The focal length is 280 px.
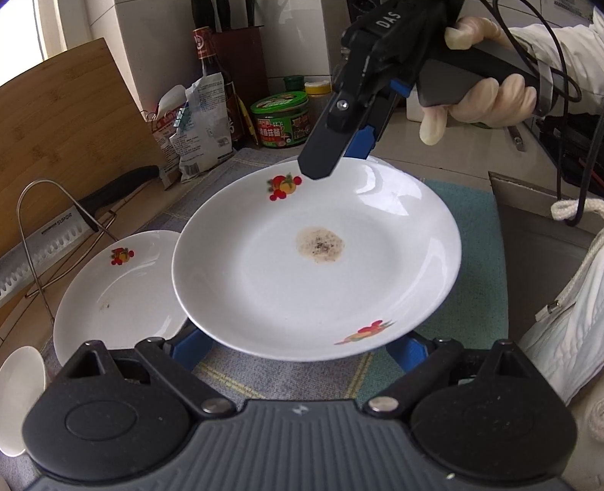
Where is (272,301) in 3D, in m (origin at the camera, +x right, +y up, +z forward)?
(-0.017, -0.032, 0.157)

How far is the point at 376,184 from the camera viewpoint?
0.653ft

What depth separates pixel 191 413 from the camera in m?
0.059

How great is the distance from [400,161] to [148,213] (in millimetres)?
392

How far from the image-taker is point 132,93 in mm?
388

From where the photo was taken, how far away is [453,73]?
14.3 centimetres

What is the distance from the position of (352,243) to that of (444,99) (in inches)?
4.78

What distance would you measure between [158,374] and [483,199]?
38.2cm

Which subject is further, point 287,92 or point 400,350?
point 287,92

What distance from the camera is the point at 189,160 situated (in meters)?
0.420

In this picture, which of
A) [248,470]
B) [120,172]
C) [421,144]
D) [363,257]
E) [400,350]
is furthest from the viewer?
[421,144]

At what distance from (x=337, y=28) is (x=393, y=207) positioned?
1.588 feet

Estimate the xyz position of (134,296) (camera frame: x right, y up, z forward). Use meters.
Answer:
(-0.177, -0.052, 0.258)

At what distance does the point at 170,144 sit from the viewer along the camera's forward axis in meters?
0.416

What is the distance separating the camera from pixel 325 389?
7.06 inches

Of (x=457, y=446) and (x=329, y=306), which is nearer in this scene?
(x=457, y=446)

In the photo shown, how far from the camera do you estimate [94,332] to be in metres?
0.224
